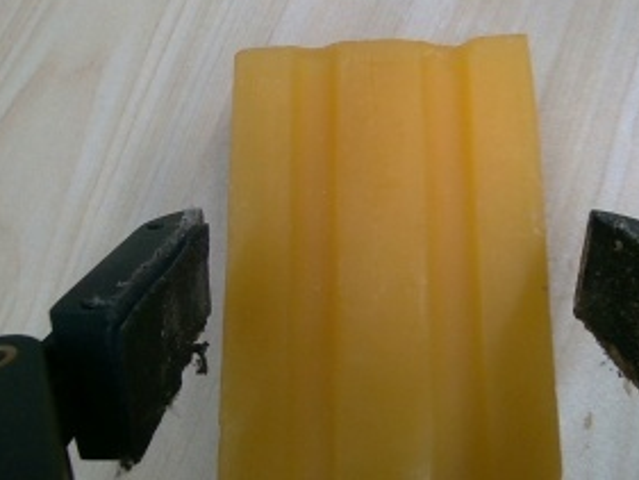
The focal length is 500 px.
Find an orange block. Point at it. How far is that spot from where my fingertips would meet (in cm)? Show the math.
Where the fingertips would meet: at (392, 240), depth ≈ 11.4 cm
Orange block: at (385, 265), depth ≈ 10.7 cm
Ahead = object depth − fingertip depth = 10.7 − 11.4 = -0.7 cm
Right of the fingertips ≈ -0.2 cm
Down from the fingertips ≈ 0.5 cm
Total distance = √(ahead² + right² + down²) = √((-0.7)² + (-0.2)² + 0.5²) = 0.9 cm
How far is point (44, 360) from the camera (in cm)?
6.3
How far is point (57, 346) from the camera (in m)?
0.065
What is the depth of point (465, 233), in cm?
10.7
